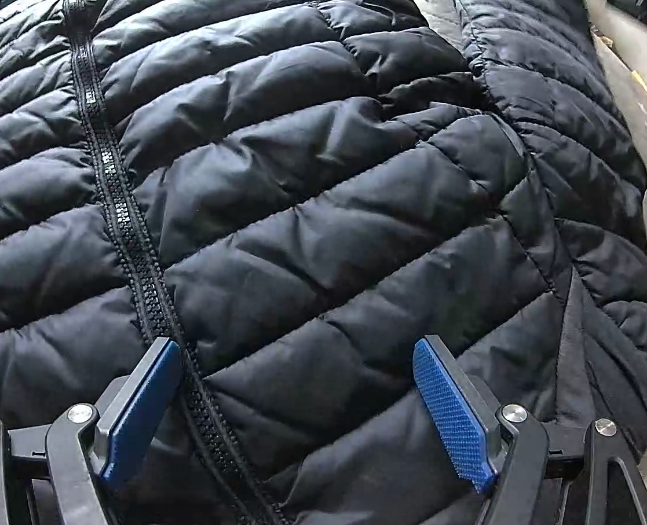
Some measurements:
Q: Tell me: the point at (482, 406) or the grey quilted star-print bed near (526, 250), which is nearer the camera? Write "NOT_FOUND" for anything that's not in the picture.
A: NOT_FOUND
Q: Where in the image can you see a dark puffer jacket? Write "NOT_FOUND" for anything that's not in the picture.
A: (295, 189)
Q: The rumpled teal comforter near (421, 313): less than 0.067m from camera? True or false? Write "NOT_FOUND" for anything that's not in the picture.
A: NOT_FOUND
